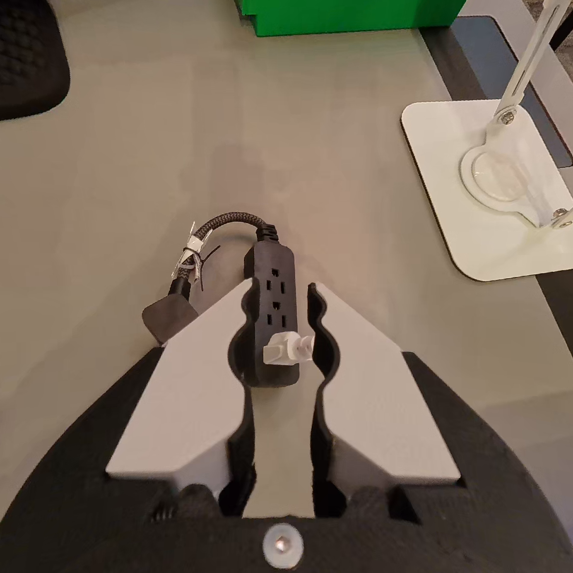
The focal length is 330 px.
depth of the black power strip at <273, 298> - 264 millimetres.
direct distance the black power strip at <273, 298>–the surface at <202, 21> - 369 millimetres.
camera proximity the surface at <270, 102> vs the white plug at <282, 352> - The white plug at <282, 352>.
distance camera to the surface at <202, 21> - 425 millimetres.
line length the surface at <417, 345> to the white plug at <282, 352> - 146 millimetres.
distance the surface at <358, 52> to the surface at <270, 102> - 143 millimetres.
